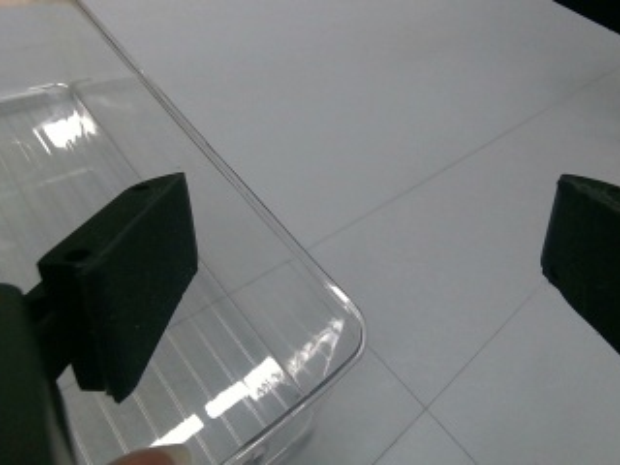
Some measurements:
Q1. At what distance from the camera does pixel (252, 146) appear? (in centimetres)
A1. Depth: 25.9 cm.

Q2. What's the distance to pixel (62, 188) from the camera position? (in centimetres)
A2. Around 21.9 cm.

Q3. If you measured from the camera, would pixel (481, 367) or pixel (425, 169) be closer?
A3. Pixel (481, 367) sits closer.

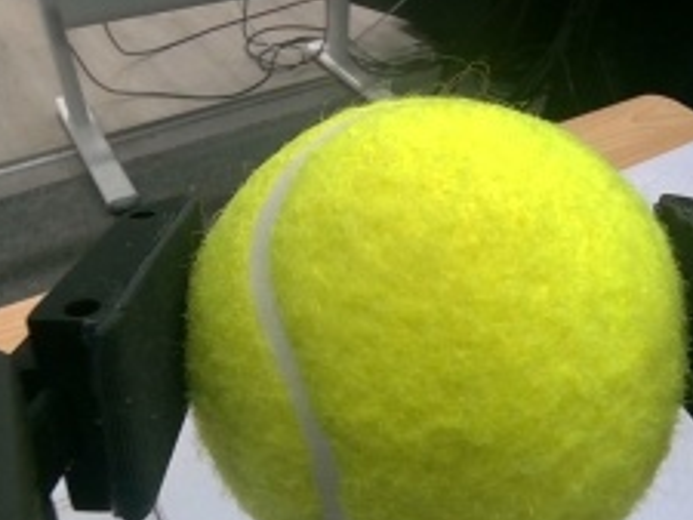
Q4. At what distance from the camera does pixel (352, 278) appear? (in centimetres)
A4. Depth: 8.0 cm.

Q5. What's the distance to pixel (38, 41) from the camera position? (in centimetres)
A5. Around 226.8 cm.

Q6. If you measured from the camera, would pixel (75, 220) or pixel (629, 238) be closer?
A6. Pixel (629, 238) sits closer.

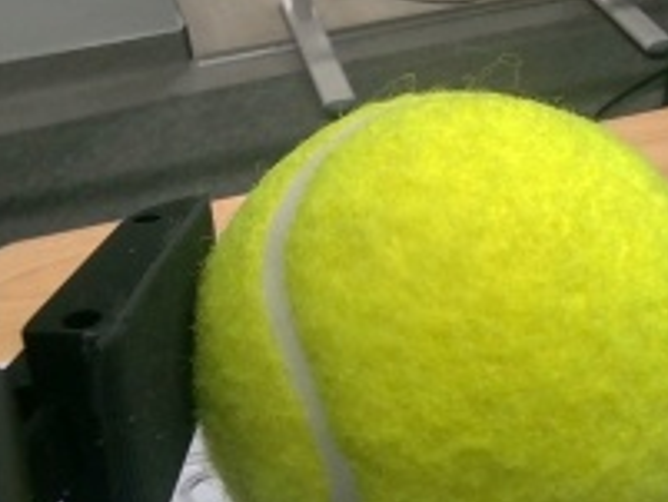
Q7. At what distance from the camera does pixel (157, 48) appear? (in centimetres)
A7. Depth: 179.4 cm.

Q8. What's the distance to pixel (380, 91) from the camera position? (in centimetres)
A8. Around 168.2 cm.

Q9. If you measured from the camera, would pixel (613, 297) or pixel (427, 24) be closer?
A9. Pixel (613, 297) sits closer.

